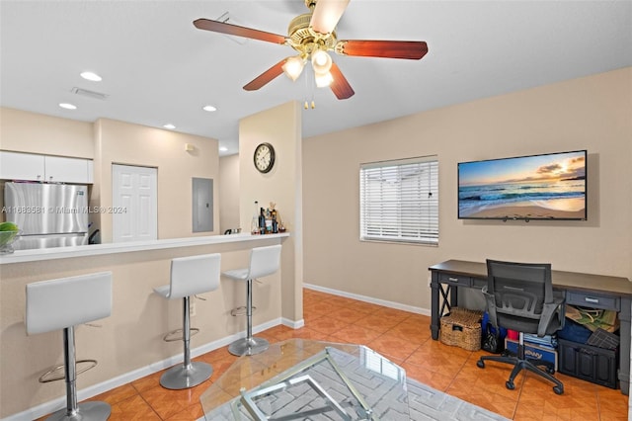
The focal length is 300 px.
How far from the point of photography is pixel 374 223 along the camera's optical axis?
457 centimetres

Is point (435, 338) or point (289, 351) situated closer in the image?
point (289, 351)

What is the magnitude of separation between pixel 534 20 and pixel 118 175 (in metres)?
5.10

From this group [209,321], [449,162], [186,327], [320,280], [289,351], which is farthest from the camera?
[320,280]

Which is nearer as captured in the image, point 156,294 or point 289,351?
point 289,351

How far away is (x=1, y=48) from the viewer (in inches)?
92.0

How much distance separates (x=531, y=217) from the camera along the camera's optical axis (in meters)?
3.10

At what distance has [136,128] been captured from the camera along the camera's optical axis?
15.0 feet

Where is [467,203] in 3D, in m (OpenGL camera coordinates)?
(1.79, 0.09, -3.52)

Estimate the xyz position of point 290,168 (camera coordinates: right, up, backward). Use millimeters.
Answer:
(-305, 509, -3613)

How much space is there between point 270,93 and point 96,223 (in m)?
3.28

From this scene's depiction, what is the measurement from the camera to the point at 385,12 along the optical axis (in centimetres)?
191

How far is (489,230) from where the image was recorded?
11.3 feet

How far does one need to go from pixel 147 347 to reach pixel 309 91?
117 inches

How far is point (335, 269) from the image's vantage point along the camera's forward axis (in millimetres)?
4992

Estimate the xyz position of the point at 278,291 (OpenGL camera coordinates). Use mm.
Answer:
(-470, -1021, -3781)

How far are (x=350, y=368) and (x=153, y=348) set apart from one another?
6.04ft

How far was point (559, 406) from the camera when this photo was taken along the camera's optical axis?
2.16m

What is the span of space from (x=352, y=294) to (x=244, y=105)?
10.5ft

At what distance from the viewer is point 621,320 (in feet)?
7.52

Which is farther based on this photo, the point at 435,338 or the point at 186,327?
the point at 435,338

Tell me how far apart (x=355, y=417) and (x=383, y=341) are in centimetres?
183

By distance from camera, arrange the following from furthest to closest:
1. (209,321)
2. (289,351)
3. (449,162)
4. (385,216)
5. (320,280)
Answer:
(320,280) > (385,216) > (449,162) > (209,321) > (289,351)
